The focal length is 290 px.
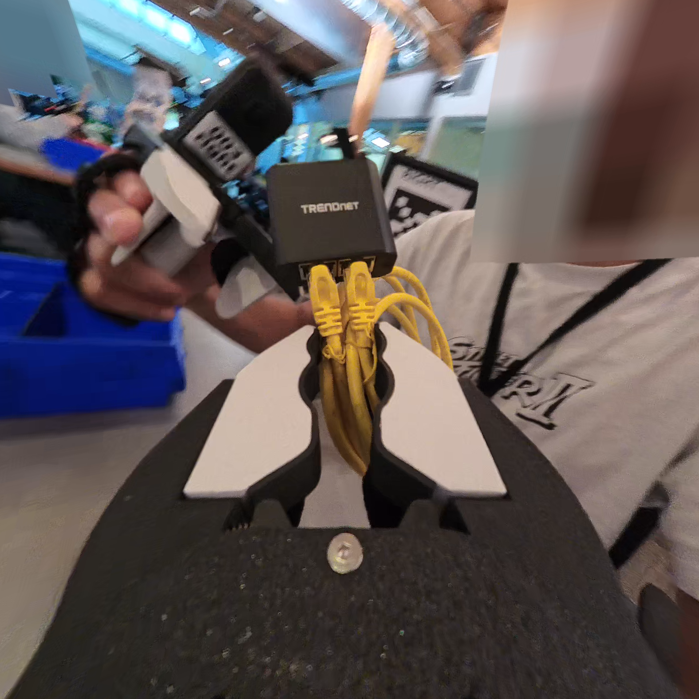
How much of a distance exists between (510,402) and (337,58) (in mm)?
5239

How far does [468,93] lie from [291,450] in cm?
507.2

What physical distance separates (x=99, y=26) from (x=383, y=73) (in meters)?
3.950

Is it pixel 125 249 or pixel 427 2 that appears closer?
pixel 125 249

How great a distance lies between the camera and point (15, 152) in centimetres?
125.7

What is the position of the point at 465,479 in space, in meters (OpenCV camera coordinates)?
(0.026, 0.029, 0.064)

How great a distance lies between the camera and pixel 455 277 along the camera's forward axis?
40.1cm

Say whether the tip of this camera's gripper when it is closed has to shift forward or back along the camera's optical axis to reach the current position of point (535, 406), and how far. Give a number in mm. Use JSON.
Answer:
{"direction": "forward", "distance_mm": 183}

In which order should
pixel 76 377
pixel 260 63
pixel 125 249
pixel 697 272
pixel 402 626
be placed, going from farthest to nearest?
pixel 76 377 > pixel 697 272 > pixel 260 63 > pixel 125 249 > pixel 402 626

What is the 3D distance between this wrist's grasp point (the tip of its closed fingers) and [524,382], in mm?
282

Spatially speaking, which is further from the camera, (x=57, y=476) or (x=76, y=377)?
(x=76, y=377)

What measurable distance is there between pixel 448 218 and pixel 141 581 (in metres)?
0.473

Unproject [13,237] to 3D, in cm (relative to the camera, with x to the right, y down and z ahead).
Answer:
(-216.5, -72.4, 189.0)

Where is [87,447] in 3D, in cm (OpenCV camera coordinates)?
(-27.1, 10.2, 30.4)

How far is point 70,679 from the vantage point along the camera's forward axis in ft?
0.122

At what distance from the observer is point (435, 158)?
4.182 meters

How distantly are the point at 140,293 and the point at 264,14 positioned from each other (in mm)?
6507

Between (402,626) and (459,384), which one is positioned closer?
(402,626)

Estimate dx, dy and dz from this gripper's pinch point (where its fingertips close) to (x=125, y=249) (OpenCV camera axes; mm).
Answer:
(-113, -41, 6)

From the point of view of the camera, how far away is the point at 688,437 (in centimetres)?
25.0

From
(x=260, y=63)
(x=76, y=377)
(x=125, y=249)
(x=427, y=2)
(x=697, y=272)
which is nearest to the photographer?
(x=125, y=249)

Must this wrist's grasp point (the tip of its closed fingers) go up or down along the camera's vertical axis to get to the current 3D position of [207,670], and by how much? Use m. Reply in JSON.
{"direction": "down", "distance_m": 0.051}

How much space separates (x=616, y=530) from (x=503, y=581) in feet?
1.234

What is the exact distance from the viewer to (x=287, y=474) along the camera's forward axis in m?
0.066

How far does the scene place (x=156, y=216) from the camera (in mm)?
141

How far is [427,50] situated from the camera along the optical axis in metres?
3.567

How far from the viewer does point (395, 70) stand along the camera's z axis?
4.063 meters
